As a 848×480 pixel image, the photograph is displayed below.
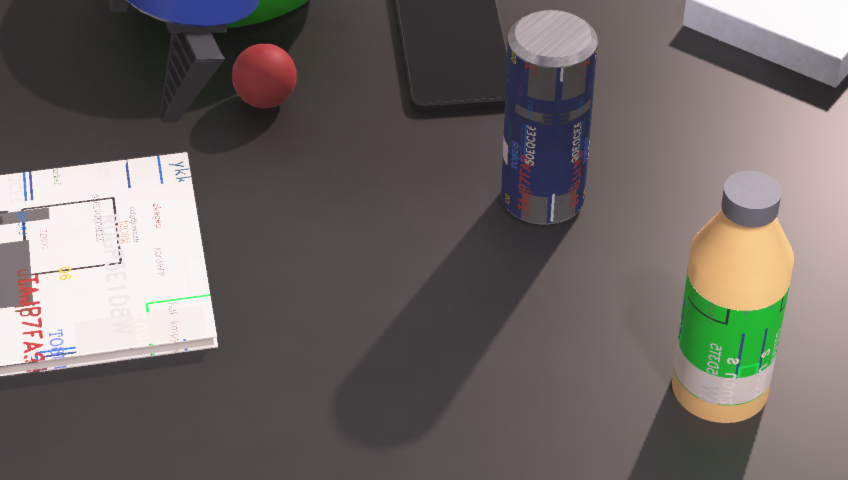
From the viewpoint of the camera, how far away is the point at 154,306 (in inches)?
45.21

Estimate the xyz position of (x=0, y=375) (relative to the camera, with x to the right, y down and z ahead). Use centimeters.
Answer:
(-24.5, 7.9, 111.9)

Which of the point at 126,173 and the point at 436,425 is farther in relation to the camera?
the point at 126,173

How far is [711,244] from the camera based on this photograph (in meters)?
1.026

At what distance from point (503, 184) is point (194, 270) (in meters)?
0.201

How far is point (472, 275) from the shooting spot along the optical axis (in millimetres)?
1181

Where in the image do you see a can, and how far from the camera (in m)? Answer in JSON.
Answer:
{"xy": [547, 116], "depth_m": 1.147}

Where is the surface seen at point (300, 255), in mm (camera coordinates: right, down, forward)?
(-76, 10, 1193)

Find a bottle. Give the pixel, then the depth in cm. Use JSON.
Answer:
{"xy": [734, 303], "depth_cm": 103.0}

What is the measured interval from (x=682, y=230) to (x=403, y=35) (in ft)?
0.842

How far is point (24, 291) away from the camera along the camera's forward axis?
3.795ft

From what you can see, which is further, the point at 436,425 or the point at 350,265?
the point at 350,265

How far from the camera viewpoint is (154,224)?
119.9cm

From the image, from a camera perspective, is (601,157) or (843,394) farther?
(601,157)

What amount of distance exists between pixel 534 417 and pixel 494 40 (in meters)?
0.336

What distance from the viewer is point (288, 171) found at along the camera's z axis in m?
1.249

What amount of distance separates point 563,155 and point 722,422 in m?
0.191

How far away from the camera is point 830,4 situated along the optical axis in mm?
1338

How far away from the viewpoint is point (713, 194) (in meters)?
1.235
